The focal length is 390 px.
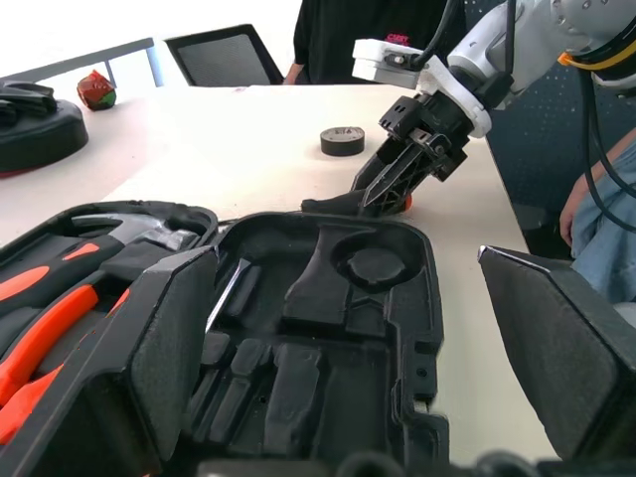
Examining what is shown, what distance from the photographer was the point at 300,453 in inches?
6.28

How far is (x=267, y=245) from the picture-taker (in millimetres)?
281

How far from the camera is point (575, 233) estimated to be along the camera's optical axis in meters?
0.743

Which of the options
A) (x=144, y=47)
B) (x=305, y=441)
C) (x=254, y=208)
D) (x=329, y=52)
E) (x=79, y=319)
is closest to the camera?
(x=305, y=441)

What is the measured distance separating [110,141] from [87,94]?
0.184m

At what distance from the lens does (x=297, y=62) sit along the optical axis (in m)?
1.080

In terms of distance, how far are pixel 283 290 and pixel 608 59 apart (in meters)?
0.273

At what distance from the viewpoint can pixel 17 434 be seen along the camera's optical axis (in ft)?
0.173

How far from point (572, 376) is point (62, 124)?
2.003 feet

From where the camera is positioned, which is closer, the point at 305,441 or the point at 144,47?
the point at 305,441

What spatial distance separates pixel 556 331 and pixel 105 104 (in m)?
0.801

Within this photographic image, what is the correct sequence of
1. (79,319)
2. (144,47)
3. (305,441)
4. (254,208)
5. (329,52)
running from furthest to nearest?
(144,47), (329,52), (254,208), (79,319), (305,441)

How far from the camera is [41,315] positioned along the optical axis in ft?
0.714

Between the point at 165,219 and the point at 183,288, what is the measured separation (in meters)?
0.246

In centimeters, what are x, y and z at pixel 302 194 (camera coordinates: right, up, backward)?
(-1.3, 4.5, -37.8)

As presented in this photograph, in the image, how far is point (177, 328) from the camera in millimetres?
75

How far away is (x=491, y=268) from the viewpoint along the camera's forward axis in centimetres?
9.8

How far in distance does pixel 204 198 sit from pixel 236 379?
24.6cm

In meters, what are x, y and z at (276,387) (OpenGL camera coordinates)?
(-0.018, -0.065, -0.177)

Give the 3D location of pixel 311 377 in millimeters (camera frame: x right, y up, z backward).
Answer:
(-2, -63, -182)

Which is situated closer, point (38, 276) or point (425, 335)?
point (425, 335)

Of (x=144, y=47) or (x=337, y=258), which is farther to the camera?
(x=144, y=47)

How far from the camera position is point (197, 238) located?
0.275m
